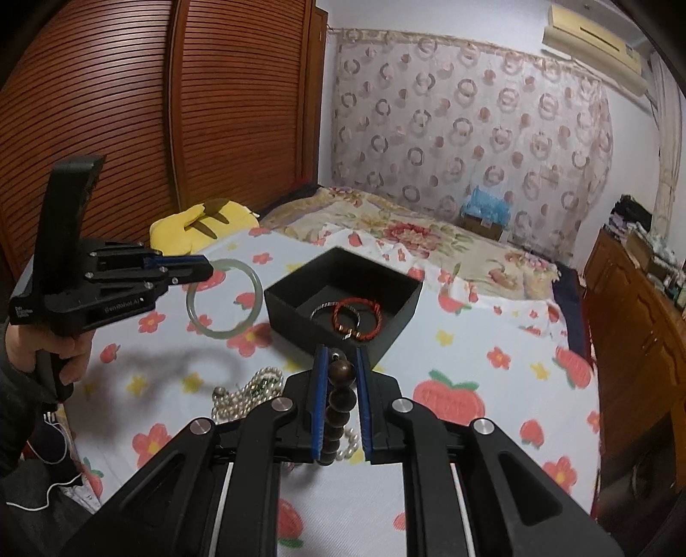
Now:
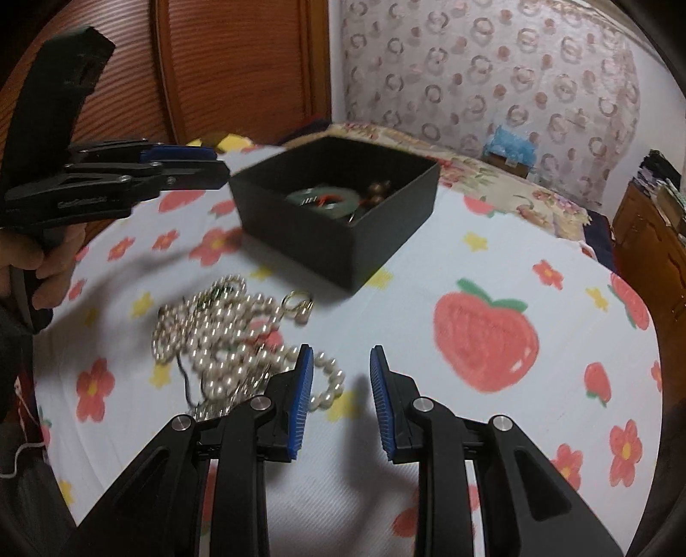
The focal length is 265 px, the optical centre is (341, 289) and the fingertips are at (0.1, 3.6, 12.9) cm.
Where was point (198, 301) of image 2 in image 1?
[251, 389]
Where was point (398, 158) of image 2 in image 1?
[392, 278]
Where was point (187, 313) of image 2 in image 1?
[242, 397]
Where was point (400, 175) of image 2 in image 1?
[392, 291]
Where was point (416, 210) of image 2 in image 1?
[403, 321]
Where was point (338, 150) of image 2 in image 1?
[343, 264]
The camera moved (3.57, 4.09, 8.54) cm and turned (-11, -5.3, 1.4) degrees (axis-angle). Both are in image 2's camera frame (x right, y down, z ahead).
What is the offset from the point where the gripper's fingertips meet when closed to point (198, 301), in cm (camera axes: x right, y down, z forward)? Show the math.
In image 1: (251, 389)
Lens distortion: large, but it has little effect on this depth
Without the rotation = (251, 389) rotated by (11, 5.3, -1.4) degrees = (283, 334)
Parallax in x = 283 - 198 = 85 px
Pixels from centre = 283 - 341 = -58 px
Depth = (focal length × move right - pixels from centre × move ahead) / parallax = (265 × 3.57 - (-58) × 8.54) / 85 = (946.05 - (-495.32)) / 85 = 1441.37 / 85 = 17.0 cm
Right of the camera ≈ -10.3 cm
Down from the camera ≈ 0.9 cm
From the fingertips = (right, down, depth) - fingertips = (-10.3, 0.9, 17.0) - (0.1, 3.6, 12.9) = (-10.4, -2.7, 4.1) cm
Between the fingers? no
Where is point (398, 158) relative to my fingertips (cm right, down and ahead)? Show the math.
In image 1: (392, 278)
Lens distortion: too large to triangulate
Depth ≈ 21.5 cm
Right of the camera ≈ 5.1 cm
Down from the camera ≈ -11.9 cm
From the fingertips = (right, down, depth) - fingertips = (5.1, -11.9, 21.5) - (0.1, 3.6, 12.9) = (5.0, -15.5, 8.6) cm
Between the fingers? no
